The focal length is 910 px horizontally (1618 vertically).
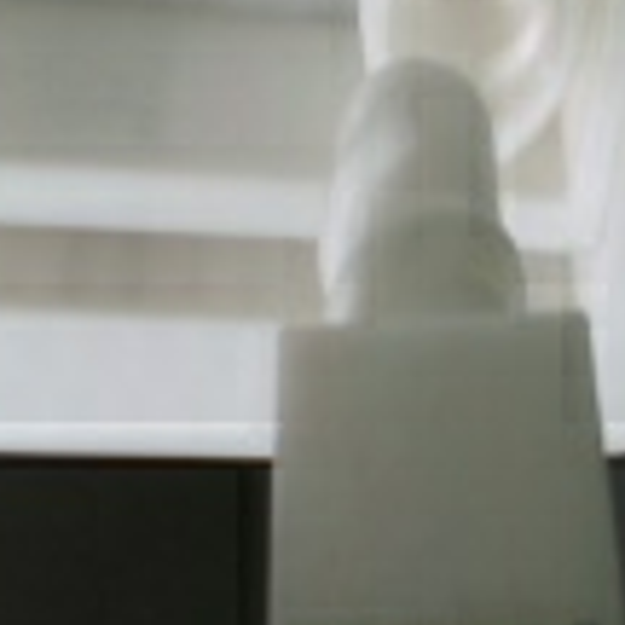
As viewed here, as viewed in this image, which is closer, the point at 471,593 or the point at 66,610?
the point at 471,593

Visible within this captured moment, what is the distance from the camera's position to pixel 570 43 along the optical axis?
134mm

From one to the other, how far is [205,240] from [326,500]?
0.253 ft

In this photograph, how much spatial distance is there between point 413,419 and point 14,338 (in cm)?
9.3

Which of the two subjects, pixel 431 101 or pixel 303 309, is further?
pixel 303 309

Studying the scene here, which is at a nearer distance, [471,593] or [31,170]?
[471,593]

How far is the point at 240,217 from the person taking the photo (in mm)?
147

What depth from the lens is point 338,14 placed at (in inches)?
6.36

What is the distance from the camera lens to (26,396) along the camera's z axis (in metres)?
0.158

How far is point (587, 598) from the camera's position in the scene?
0.238ft

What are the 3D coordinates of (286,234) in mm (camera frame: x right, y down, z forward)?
(-4, -7, 149)

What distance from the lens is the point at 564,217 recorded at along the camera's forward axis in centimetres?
15.0

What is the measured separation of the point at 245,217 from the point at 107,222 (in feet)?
0.070

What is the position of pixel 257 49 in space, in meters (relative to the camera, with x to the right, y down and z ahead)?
(-0.009, -0.025, 0.158)

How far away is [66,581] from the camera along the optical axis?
0.753 feet

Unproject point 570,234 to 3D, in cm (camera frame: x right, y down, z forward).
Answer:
(4.4, -0.7, 15.2)

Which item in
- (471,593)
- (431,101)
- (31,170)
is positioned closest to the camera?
(471,593)

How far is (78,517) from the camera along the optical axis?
0.220m

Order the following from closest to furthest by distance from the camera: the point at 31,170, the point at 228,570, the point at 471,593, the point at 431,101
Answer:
1. the point at 471,593
2. the point at 431,101
3. the point at 31,170
4. the point at 228,570

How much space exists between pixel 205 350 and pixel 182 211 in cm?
1.5

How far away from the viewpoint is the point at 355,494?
0.077 meters

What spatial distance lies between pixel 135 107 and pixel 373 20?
0.042m
